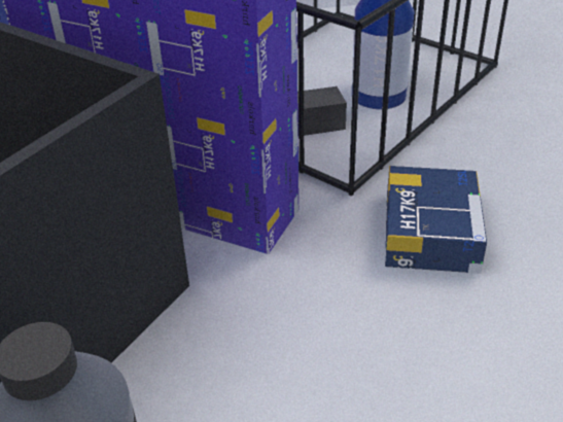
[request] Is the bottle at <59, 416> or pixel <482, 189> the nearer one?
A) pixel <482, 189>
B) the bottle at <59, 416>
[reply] B)
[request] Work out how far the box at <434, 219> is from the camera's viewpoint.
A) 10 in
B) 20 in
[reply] B)
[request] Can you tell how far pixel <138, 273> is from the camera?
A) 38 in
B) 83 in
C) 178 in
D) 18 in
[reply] D)
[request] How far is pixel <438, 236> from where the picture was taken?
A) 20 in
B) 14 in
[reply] A)
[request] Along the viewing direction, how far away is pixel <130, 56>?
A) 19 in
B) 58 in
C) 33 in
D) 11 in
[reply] A)
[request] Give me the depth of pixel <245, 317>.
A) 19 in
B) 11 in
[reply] A)
